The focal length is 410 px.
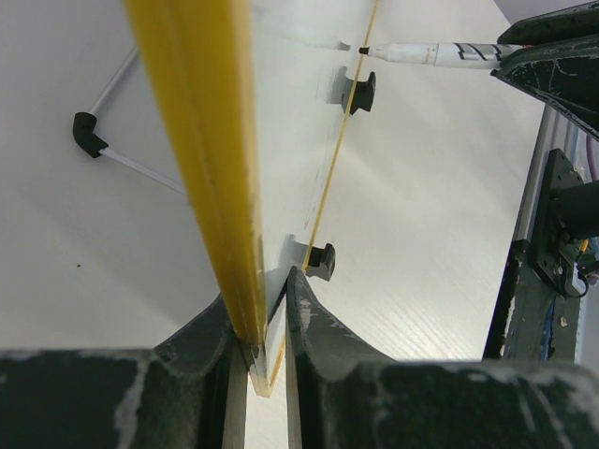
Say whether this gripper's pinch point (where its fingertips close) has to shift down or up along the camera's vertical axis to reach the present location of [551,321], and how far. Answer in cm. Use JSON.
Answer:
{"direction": "down", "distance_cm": 7.9}

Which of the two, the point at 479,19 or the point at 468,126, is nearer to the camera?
the point at 468,126

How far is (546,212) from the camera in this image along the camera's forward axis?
1.481ft

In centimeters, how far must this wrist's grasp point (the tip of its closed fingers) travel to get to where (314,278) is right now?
12.8

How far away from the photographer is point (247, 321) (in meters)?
0.089

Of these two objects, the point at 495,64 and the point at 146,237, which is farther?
the point at 146,237

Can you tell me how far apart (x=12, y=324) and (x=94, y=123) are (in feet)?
0.354

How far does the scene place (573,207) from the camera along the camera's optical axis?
45.5 centimetres

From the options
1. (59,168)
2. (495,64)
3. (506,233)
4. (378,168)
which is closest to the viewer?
(495,64)

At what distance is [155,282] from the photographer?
0.213 m

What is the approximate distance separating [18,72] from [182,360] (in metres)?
0.205

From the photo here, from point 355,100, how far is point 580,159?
36.1cm

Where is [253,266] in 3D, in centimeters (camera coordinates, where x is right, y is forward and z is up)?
(-0.9, 7.5, -0.8)

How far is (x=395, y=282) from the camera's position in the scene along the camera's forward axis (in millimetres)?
316

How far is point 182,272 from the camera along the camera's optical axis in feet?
0.728

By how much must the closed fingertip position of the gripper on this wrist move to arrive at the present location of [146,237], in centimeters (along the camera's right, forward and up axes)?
(-7.1, 6.6, 1.2)

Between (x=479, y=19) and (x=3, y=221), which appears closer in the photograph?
(x=3, y=221)

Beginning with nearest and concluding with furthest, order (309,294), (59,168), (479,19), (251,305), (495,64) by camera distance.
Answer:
(251,305) < (309,294) < (495,64) < (59,168) < (479,19)

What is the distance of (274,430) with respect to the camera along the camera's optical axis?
235mm

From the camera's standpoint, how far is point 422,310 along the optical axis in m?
0.326

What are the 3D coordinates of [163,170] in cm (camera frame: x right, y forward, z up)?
(-7.9, 22.8, 3.1)

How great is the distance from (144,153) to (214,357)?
0.183 meters

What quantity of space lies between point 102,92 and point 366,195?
197 millimetres

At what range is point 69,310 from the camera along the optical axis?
18.6 centimetres

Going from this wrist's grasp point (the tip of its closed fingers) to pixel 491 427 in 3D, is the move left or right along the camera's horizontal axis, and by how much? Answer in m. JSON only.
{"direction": "right", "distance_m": 0.027}

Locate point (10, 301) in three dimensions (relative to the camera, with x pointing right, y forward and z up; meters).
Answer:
(-0.132, 0.174, -0.035)

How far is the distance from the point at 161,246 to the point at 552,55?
0.648 feet
